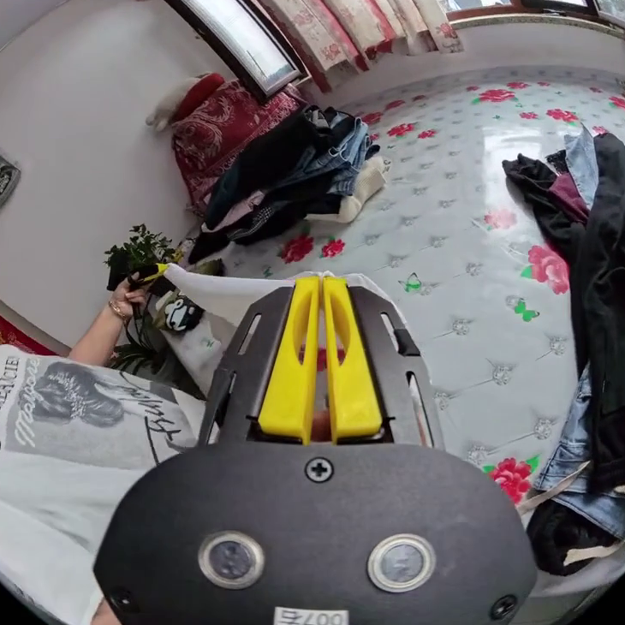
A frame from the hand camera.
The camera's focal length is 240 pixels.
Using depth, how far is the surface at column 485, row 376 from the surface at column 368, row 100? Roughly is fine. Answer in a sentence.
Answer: The segment joining the surface at column 485, row 376 and the surface at column 368, row 100 has a length of 2.08 m.
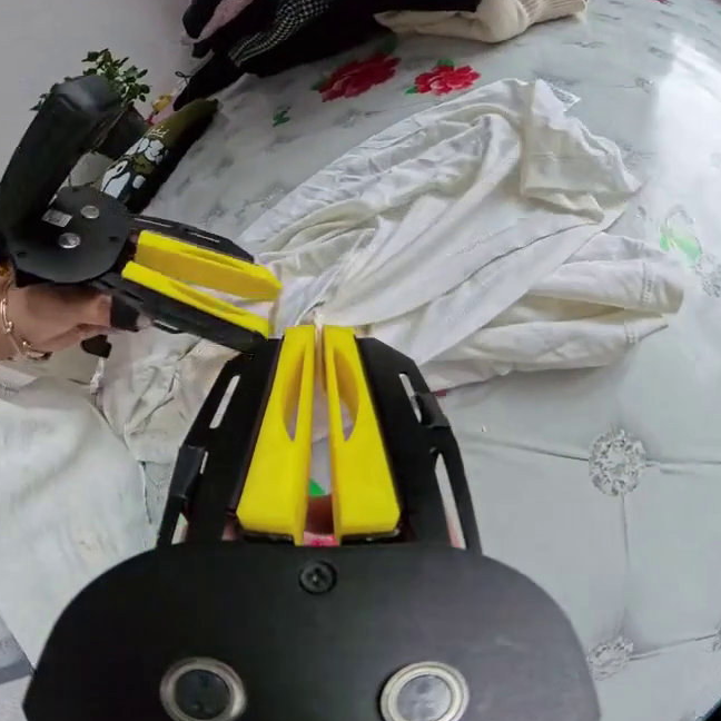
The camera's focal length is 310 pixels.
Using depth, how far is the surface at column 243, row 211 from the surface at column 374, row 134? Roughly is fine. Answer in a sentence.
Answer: The segment joining the surface at column 243, row 211 and the surface at column 374, row 134 has a length of 0.20 m.
